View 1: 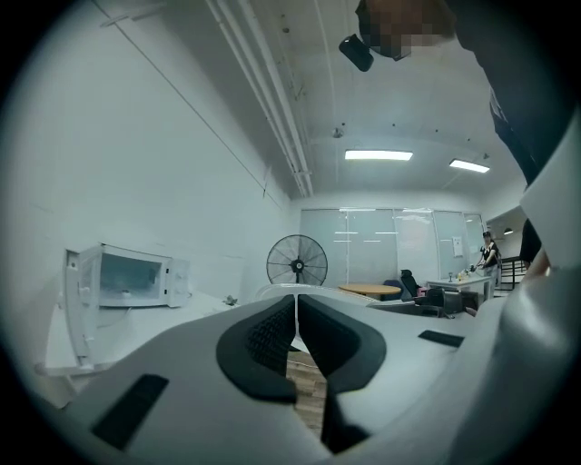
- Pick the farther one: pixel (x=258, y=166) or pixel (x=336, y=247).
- Pixel (x=336, y=247).
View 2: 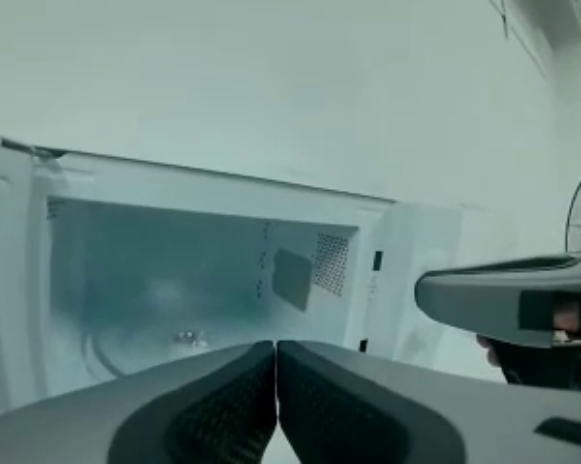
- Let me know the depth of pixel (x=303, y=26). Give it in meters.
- 0.5 meters.
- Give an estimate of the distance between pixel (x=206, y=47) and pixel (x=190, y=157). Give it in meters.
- 0.2 meters.
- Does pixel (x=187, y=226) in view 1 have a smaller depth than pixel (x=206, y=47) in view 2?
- No.
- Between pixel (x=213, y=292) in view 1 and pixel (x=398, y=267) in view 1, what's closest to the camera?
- Pixel (x=213, y=292) in view 1.
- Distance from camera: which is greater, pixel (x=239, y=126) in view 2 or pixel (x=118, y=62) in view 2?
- Pixel (x=239, y=126) in view 2.
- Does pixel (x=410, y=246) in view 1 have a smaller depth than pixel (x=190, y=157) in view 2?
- No.
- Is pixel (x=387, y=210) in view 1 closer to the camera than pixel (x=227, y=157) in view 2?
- No.
